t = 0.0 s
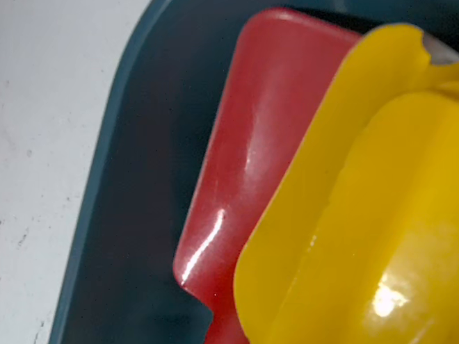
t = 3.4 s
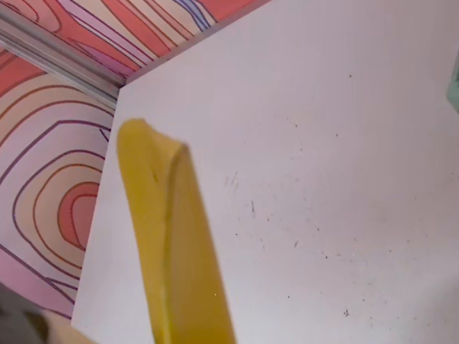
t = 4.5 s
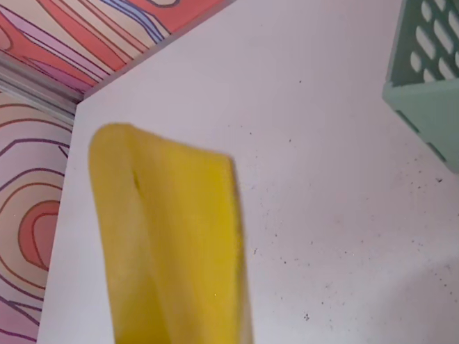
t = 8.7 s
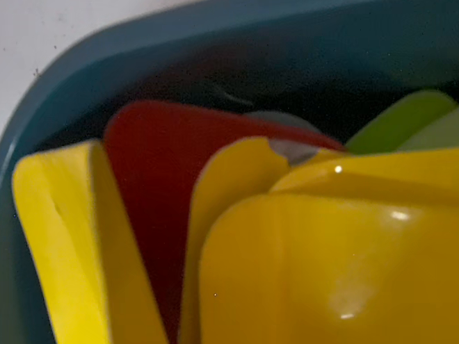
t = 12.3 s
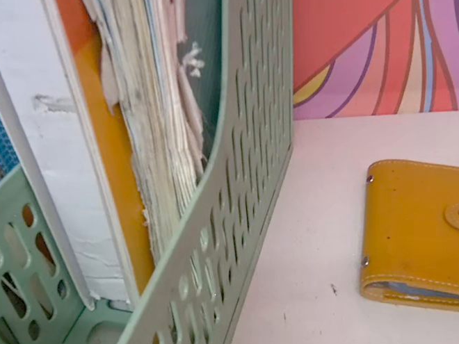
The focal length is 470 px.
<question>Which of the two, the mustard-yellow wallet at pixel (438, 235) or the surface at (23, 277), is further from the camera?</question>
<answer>The mustard-yellow wallet at pixel (438, 235)</answer>
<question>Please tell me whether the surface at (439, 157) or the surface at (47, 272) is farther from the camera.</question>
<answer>The surface at (439, 157)</answer>
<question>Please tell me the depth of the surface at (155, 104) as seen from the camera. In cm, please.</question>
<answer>~16.7cm</answer>
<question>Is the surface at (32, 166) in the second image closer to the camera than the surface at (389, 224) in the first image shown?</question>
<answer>No</answer>
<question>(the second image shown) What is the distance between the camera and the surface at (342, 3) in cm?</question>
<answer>~42.7cm</answer>
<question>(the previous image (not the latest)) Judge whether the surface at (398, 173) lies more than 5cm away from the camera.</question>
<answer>Yes</answer>
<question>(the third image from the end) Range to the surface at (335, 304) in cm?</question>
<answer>~29.5cm</answer>
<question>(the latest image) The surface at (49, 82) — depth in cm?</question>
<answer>~18.4cm</answer>
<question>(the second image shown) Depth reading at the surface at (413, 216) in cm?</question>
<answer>~29.7cm</answer>
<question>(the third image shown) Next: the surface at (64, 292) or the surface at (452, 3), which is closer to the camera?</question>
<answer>The surface at (452, 3)</answer>
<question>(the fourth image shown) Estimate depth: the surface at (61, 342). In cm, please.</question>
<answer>~10.5cm</answer>
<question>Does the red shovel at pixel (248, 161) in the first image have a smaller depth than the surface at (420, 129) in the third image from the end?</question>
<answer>Yes</answer>
